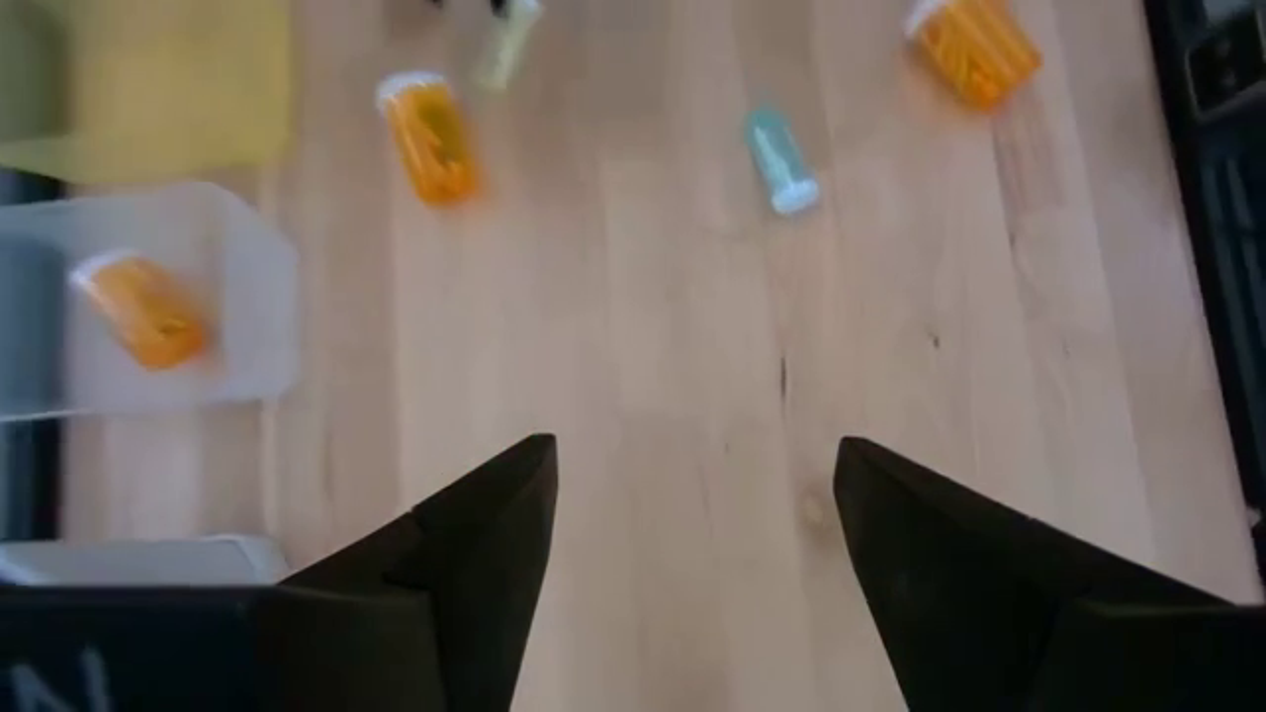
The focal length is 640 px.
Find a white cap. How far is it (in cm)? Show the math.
Position in the image: (798, 196)
Opposite edges: (774, 208), (818, 186)
Size in pixels = sqrt((818 - 774)^2 + (208 - 186)^2) = 49 px
Actual size: about 2.8 cm
Depth = focal length * actual size / size in pixels = 640 * 2.8 / 49 = 36.6 cm
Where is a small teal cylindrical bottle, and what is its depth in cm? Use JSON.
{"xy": [772, 141], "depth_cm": 38.0}
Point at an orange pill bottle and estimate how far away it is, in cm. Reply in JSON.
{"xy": [978, 48], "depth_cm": 35.3}
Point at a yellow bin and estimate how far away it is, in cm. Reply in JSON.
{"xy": [147, 80], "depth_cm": 45.0}
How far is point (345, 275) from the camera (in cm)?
41.7
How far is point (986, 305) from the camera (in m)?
0.36
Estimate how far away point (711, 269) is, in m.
0.39
